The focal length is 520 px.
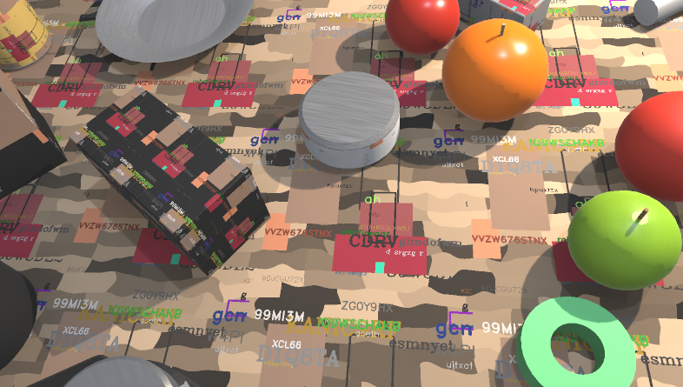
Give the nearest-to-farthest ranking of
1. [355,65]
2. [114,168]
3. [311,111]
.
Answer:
[114,168]
[311,111]
[355,65]

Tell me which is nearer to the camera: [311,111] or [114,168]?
[114,168]

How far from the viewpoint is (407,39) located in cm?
46.2

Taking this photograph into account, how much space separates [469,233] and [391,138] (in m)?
0.099

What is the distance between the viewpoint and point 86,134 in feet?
1.279

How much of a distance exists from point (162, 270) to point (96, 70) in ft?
0.837

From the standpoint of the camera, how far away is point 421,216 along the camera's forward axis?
408 mm

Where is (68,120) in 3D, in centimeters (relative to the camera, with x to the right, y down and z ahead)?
(-26.6, -7.1, 49.8)

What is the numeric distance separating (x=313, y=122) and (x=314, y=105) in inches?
0.69

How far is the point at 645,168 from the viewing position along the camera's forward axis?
360 millimetres

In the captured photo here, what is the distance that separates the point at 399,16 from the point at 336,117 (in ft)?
0.372

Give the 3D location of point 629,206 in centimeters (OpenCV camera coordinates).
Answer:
(18.1, 0.8, 32.9)

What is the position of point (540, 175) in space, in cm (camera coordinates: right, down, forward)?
(15.9, -1.5, 41.7)

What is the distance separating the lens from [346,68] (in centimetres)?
49.9

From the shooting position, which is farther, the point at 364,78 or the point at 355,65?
the point at 355,65

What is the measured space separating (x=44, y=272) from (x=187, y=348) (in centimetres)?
14.4

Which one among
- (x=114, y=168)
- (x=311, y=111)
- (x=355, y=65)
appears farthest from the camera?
(x=355, y=65)

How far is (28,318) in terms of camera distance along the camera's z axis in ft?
1.260

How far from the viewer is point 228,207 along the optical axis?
1.197ft

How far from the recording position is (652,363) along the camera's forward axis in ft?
1.104

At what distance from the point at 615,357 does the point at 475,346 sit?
3.29 inches

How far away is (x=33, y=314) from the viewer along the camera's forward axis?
39.0cm
